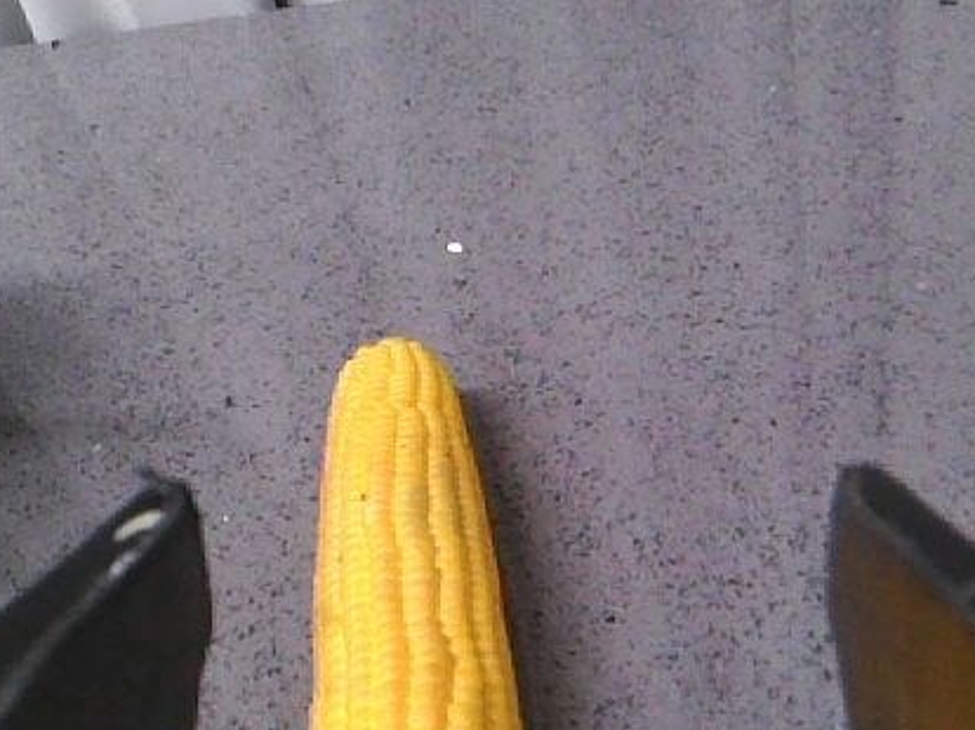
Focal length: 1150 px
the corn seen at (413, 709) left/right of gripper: Left.
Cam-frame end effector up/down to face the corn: Down.
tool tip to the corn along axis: 108 mm.
